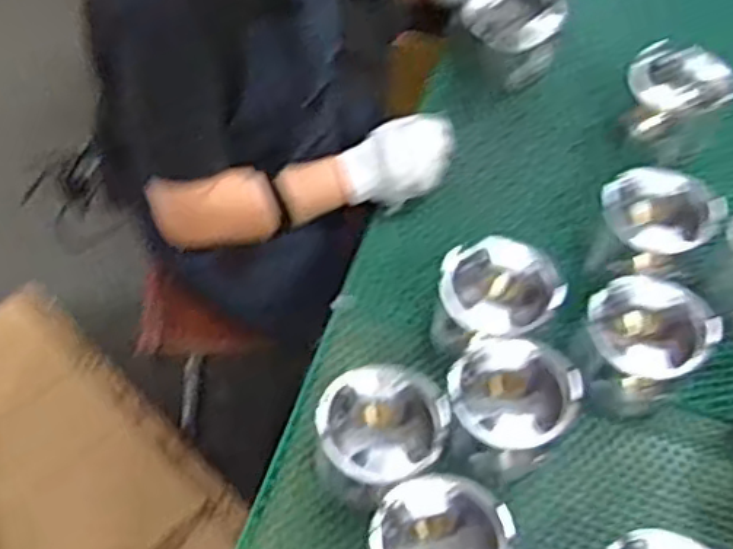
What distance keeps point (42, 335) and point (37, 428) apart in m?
0.187

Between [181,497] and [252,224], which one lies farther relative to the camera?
[181,497]

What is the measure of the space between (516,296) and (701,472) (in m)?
0.255

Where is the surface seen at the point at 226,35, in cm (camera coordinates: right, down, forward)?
(-16.0, -26.6, 92.9)

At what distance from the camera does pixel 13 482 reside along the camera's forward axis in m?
1.312

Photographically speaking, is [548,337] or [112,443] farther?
[112,443]

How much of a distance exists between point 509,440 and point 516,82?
1.757 ft

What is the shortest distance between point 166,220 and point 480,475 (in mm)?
444

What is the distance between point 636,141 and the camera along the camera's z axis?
1078 millimetres

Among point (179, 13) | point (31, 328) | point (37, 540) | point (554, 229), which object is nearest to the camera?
point (179, 13)

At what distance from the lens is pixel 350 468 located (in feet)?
2.339

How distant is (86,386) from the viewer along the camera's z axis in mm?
1445

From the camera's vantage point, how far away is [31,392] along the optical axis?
4.635 feet

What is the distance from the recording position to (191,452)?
143.1cm

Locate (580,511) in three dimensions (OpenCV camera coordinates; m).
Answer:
(0.206, 0.233, 0.807)

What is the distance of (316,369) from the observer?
2.900 ft

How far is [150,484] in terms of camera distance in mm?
1401

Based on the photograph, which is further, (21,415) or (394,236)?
(21,415)

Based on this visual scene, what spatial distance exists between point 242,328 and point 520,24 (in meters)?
0.599

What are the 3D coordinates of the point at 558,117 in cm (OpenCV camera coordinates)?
(23.9, -19.6, 107.3)

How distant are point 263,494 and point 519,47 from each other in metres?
0.660

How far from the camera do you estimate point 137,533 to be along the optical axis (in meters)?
1.362

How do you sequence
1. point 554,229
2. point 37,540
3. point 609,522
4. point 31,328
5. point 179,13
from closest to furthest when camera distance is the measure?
point 609,522
point 179,13
point 554,229
point 37,540
point 31,328
